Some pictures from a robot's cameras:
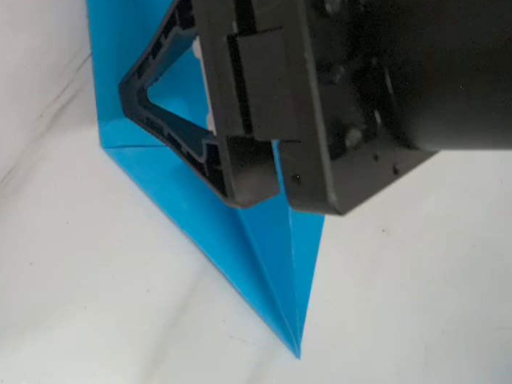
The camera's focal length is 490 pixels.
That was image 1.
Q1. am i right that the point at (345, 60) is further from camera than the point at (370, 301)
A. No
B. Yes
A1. A

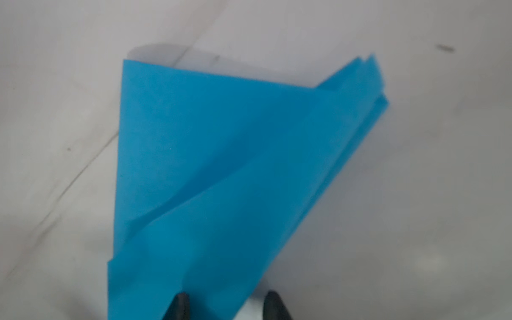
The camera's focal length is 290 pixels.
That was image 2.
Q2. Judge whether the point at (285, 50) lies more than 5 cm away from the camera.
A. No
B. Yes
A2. B

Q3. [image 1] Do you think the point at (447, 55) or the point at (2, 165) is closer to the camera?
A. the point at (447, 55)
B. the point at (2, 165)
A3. A

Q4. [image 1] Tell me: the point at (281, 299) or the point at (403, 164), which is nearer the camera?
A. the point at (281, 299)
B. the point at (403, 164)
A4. B

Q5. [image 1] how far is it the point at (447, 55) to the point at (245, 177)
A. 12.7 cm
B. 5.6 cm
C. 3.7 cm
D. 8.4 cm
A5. B

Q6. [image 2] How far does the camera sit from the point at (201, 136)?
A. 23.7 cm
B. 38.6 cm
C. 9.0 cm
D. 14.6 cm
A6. C

